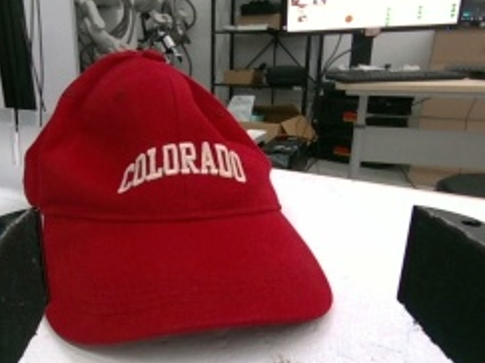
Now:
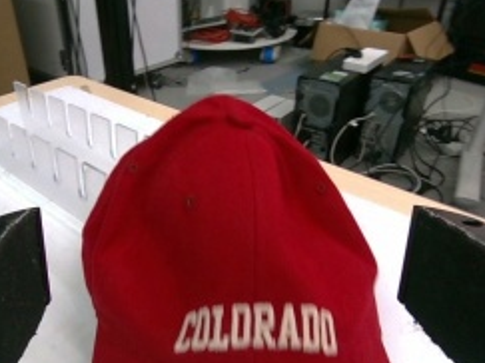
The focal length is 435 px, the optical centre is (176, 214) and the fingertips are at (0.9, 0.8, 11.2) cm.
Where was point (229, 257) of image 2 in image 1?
[156, 118]
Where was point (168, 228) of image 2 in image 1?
[105, 118]
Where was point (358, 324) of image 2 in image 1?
[259, 174]
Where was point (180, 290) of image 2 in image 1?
[119, 154]
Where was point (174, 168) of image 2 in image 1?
[105, 83]
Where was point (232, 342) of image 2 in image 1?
[165, 171]
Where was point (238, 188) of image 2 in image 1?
[157, 80]
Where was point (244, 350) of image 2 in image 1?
[175, 174]
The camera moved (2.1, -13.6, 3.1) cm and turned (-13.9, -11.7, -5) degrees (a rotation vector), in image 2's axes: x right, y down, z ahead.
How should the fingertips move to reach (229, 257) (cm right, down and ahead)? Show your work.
In image 1: (156, 118)
Lens distortion: small
Corrected for the turn = (156, 118) rotated by (13.9, 11.7, 5) degrees = (262, -1)
Parallax in y = -1 - 257 = -258 px
Pixels from centre = -1 - 214 = -215 px
Depth = (focal length * move down - pixels from centre * move ahead) / parallax = (435 * (-13.6) - (-215) * 3.1) / (-258) = (-5916 - (-666.5)) / (-258) = -5249.5 / (-258) = 20.3 cm
Right of the camera = (x - centre x) * depth / focal length = (229 - 176) * 20.3 / 435 = 2.5 cm
Down from the camera = (y - centre y) * depth / focal length = (257 - 214) * 20.3 / 435 = 2.0 cm
Offset = (right, down, depth) - fingertips = (2.5, 2.0, 20.3) - (0.9, 0.8, 11.2) = (1.6, 1.2, 9.1) cm
Between the fingers? no
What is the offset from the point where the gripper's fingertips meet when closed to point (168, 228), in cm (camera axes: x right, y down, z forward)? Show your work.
In image 1: (105, 118)
Lens distortion: small
Corrected for the turn = (105, 118) rotated by (13.9, 11.7, 5) degrees = (207, -2)
Parallax in y = -2 - 228 = -230 px
Pixels from centre = -2 - 214 = -216 px
Depth = (focal length * move down - pixels from centre * move ahead) / parallax = (435 * (-13.6) - (-216) * 3.1) / (-230) = (-5916 - (-669.6)) / (-230) = -5246.4 / (-230) = 22.8 cm
Right of the camera = (x - centre x) * depth / focal length = (168 - 176) * 22.8 / 435 = -0.4 cm
Down from the camera = (y - centre y) * depth / focal length = (228 - 214) * 22.8 / 435 = 0.7 cm
Offset = (right, down, depth) - fingertips = (-0.4, 0.7, 22.8) - (0.9, 0.8, 11.2) = (-1.3, -0.1, 11.6) cm
Between the fingers? no
